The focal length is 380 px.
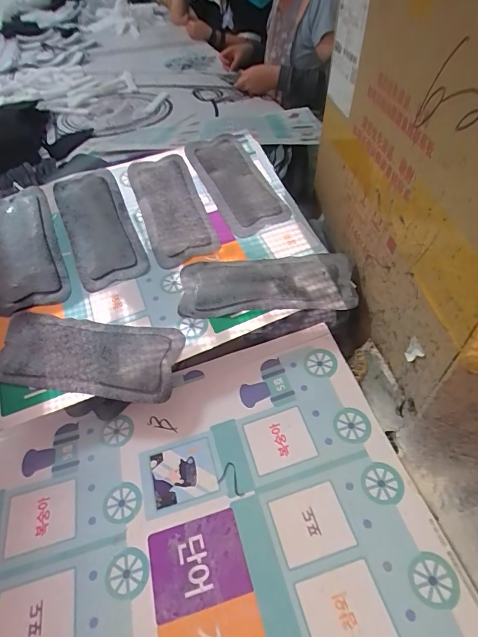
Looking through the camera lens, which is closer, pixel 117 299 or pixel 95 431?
pixel 95 431

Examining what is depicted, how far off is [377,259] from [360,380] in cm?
14.8

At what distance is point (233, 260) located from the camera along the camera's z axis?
541mm

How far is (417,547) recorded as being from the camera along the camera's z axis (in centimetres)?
34.3

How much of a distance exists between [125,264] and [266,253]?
0.203 m

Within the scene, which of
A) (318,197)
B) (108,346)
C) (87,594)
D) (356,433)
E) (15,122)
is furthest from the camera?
(15,122)

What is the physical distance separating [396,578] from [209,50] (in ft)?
5.219

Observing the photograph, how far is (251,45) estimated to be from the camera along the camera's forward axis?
4.468 feet

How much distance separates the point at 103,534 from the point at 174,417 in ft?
0.447

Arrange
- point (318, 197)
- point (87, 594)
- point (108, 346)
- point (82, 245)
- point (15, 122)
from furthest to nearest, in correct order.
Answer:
point (15, 122)
point (318, 197)
point (82, 245)
point (108, 346)
point (87, 594)

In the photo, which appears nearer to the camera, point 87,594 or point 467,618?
point 467,618

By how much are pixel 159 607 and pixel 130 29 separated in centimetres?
215.5

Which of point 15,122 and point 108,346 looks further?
point 15,122

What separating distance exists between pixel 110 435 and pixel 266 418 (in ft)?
0.607

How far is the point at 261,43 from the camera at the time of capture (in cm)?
164.7

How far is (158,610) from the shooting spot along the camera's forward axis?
0.331 m

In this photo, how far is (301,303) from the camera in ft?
1.554

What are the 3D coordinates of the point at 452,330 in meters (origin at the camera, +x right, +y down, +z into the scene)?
(0.173, 0.010, 0.307)

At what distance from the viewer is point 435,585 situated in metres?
0.324

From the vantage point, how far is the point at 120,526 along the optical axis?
14.96 inches

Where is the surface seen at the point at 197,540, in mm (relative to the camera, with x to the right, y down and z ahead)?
(-41, 216, 367)

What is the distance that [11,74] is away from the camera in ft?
4.455

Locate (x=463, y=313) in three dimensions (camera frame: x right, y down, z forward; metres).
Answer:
(0.174, -0.004, 0.293)
